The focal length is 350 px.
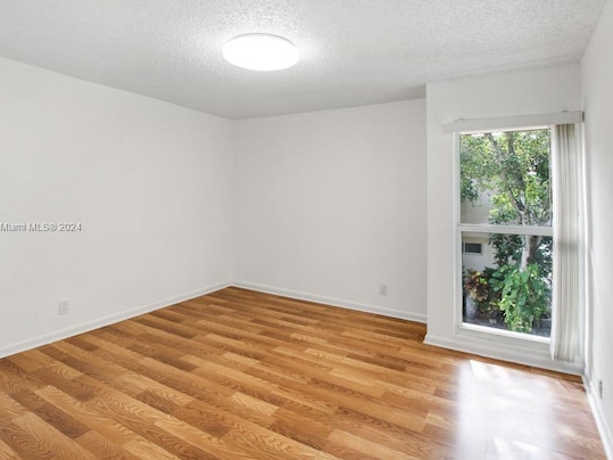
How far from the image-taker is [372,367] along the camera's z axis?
2.90 meters

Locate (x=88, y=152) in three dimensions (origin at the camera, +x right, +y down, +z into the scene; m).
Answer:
(-2.19, -0.78, 3.49)

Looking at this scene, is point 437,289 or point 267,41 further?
point 437,289

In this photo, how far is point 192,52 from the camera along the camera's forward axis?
2693 millimetres

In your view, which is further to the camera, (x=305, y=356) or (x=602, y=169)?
(x=305, y=356)

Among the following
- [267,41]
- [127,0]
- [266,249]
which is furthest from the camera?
[266,249]

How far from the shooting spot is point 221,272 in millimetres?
5252

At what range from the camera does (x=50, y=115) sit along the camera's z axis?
3153 mm

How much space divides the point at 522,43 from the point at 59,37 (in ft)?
10.7

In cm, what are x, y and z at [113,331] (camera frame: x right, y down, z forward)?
(-196, 103, 354)

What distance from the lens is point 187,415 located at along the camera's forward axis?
2.21 metres

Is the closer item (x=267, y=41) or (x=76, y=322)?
(x=267, y=41)

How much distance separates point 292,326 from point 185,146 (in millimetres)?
2664

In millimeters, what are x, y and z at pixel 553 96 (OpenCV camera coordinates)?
(1973, -1071, 2889)

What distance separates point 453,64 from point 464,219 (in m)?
1.36

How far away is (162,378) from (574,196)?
3455mm

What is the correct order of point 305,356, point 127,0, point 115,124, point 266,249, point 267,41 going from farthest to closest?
point 266,249
point 115,124
point 305,356
point 267,41
point 127,0

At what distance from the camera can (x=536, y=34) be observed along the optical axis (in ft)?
7.86

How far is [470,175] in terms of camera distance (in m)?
3.33

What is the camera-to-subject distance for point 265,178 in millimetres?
5073

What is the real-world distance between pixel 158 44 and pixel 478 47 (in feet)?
7.62

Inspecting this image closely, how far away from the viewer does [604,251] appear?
2166 millimetres

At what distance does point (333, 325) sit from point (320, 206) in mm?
1550
